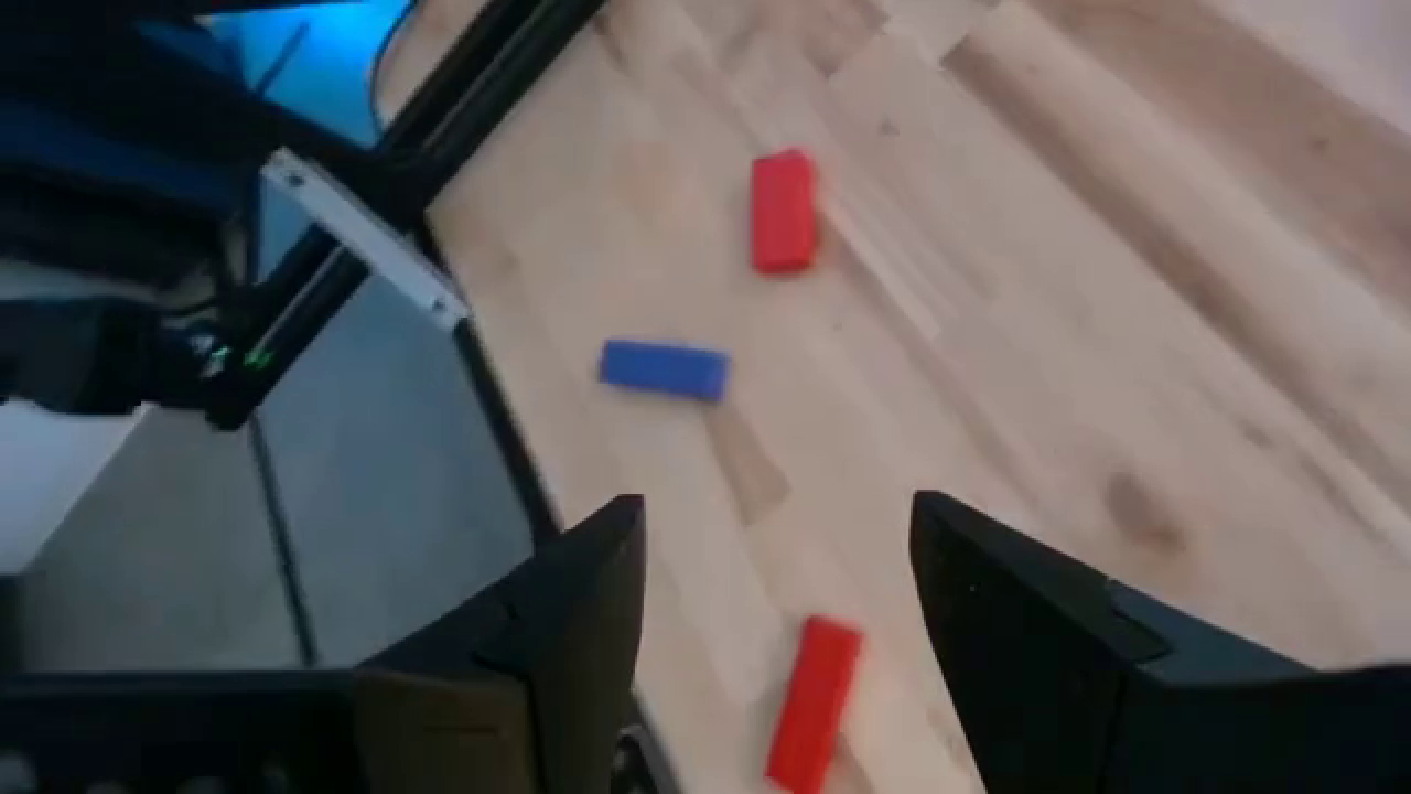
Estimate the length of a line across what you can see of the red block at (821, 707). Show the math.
Physical size ~ 2.3 cm
Edge pixels: (789, 699), (840, 713)
Apparent size = sqrt((840 - 789)**2 + (713 - 699)**2) = 53 px
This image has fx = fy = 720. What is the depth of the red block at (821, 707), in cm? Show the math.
Distance from the camera = focal length * physical size / apparent size = 720 * 2.3 / 53 = 31.2 cm
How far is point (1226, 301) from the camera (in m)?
0.273
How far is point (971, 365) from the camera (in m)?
0.319
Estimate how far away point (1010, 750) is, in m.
0.077
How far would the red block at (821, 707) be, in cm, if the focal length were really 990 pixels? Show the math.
Distance from the camera = focal length * physical size / apparent size = 990 * 2.3 / 53 = 43.0 cm
